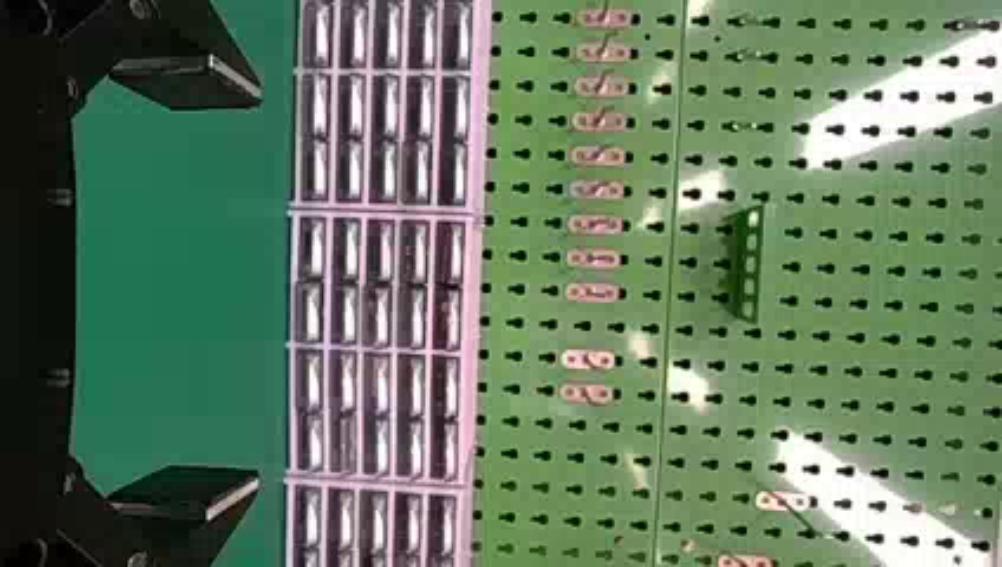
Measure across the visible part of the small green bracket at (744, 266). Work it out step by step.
Actual size ≈ 15.6 cm
Endpoints: (743, 319), (747, 208)
Size in pixels = √((747 - 743)² + (319 - 208)²) = 111 px
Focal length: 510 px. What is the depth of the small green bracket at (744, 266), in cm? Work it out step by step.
Depth = focal length · actual size / size in pixels = 510 · 15.6 / 111 = 71.7 cm
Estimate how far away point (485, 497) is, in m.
0.772
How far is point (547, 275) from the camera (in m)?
0.752
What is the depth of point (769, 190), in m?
0.729
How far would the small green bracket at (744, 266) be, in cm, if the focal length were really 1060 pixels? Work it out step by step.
Depth = focal length · actual size / size in pixels = 1060 · 15.6 / 111 = 149.0 cm
